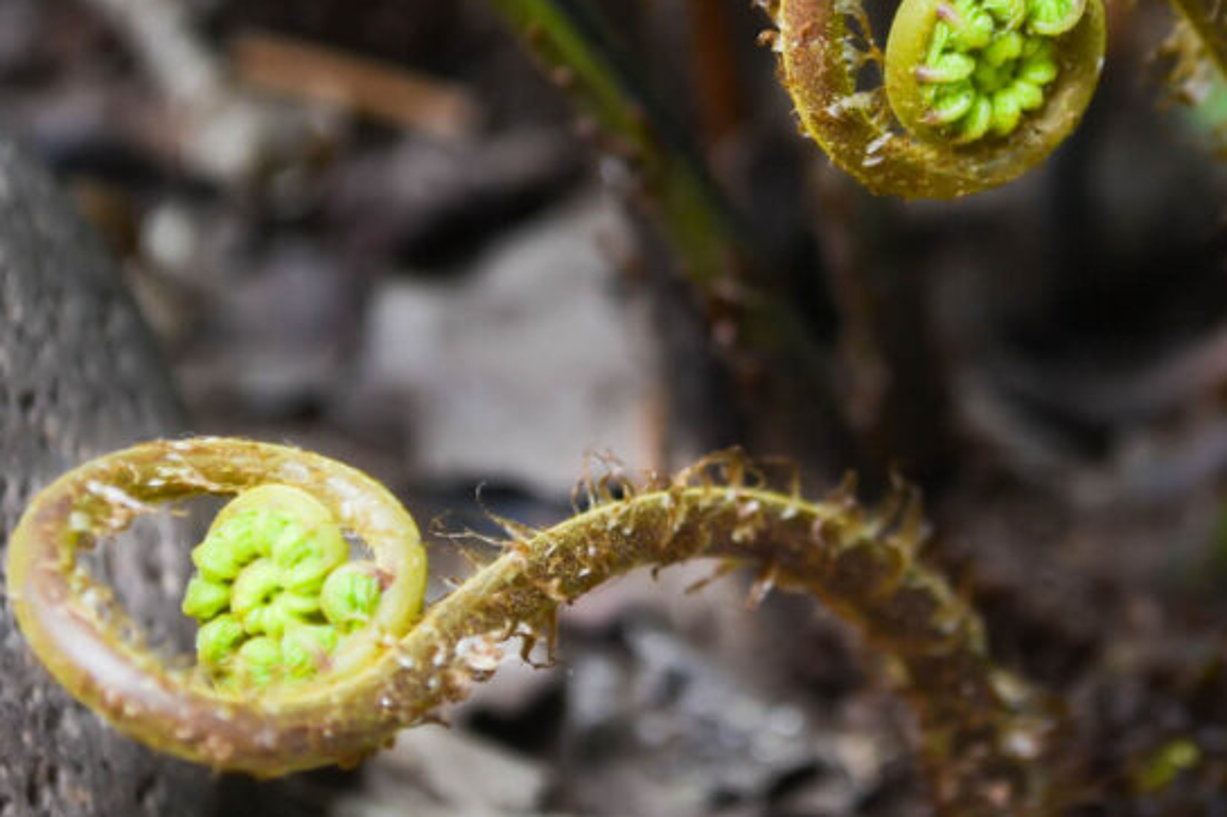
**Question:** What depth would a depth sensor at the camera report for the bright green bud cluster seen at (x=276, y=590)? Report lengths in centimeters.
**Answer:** 27.9 cm

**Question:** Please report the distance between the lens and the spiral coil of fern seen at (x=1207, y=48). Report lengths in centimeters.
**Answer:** 32.1 cm

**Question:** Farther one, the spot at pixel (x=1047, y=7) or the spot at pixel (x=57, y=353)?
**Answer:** The spot at pixel (x=57, y=353)

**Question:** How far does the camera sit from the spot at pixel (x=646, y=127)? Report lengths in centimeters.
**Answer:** 38.7 cm

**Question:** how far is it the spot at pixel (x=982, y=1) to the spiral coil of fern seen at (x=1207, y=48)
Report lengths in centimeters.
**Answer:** 5.1 cm

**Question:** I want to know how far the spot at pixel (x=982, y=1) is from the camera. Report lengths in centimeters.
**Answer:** 28.0 cm

